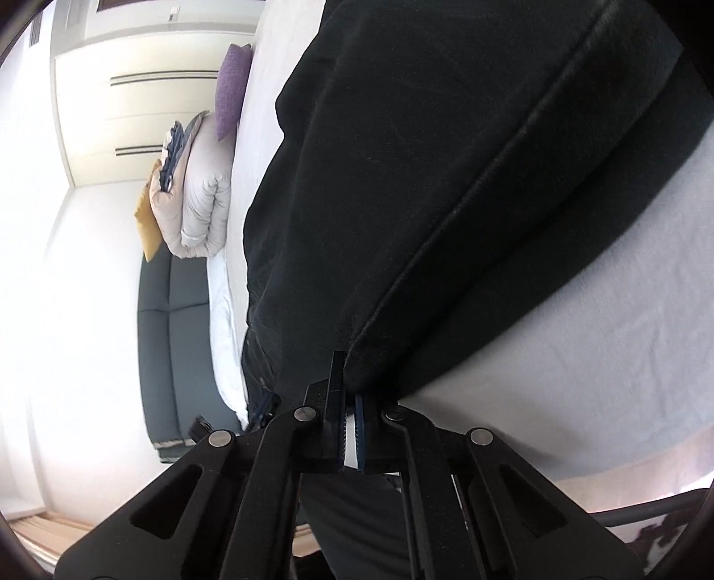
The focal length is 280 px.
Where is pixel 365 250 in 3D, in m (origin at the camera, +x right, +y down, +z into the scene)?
(0.006, -0.019, 0.116)

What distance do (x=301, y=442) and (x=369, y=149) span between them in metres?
0.110

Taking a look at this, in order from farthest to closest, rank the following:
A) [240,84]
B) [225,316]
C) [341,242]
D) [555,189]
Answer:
[225,316] > [240,84] > [341,242] > [555,189]

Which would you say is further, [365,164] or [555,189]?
[365,164]

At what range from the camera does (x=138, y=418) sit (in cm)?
118.5

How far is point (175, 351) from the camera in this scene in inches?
52.68

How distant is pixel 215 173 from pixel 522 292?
99.8 centimetres

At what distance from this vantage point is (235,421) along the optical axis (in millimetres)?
1230

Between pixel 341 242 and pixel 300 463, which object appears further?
pixel 341 242

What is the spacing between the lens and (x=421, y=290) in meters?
0.076

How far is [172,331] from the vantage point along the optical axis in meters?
1.381

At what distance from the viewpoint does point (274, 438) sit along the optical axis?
69mm

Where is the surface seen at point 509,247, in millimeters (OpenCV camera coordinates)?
(40, -12, 61)

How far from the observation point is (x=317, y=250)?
0.474 feet

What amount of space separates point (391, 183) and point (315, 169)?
5.1 centimetres

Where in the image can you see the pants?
(446,178)

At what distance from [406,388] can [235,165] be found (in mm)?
865

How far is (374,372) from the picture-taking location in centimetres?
9.8
